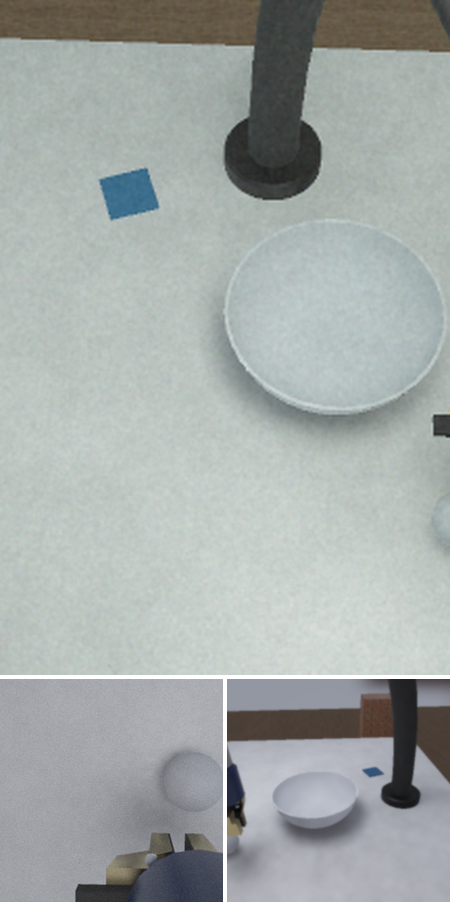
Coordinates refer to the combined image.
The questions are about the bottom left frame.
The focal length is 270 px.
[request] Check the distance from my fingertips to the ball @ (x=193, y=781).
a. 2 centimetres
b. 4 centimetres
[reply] b
